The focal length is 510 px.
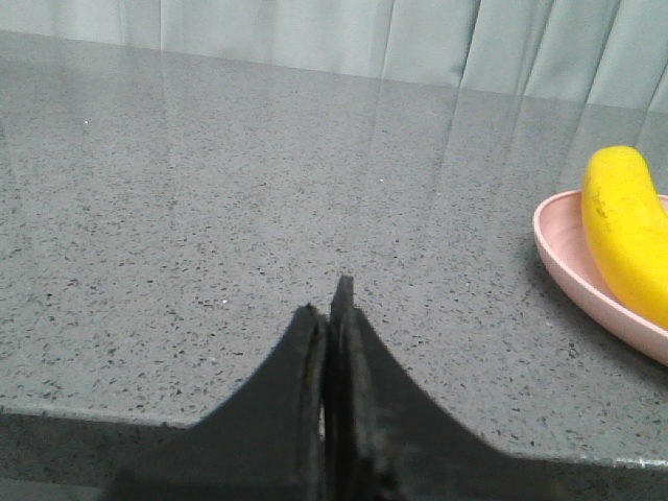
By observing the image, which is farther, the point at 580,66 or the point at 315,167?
the point at 580,66

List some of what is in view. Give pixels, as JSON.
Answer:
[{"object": "plate", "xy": [570, 266]}]

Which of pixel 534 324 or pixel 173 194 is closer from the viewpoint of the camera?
pixel 534 324

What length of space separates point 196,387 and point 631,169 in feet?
0.892

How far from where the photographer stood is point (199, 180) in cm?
35.9

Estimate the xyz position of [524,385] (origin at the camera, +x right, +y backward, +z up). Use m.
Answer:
(0.079, -0.214, -0.066)

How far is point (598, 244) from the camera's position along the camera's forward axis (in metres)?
0.273

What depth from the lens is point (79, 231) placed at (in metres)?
0.281

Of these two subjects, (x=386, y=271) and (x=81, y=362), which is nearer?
(x=81, y=362)

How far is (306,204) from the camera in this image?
1.130ft

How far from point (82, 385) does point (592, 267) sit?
268mm

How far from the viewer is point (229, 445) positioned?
6.3 cm

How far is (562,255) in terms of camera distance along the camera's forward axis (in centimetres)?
29.7

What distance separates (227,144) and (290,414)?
380 mm

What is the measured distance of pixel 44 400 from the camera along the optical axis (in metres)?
0.181

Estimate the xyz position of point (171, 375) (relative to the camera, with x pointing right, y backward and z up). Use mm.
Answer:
(-62, -197, -57)

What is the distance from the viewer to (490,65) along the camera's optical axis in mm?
738

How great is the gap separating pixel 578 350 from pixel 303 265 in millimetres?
140
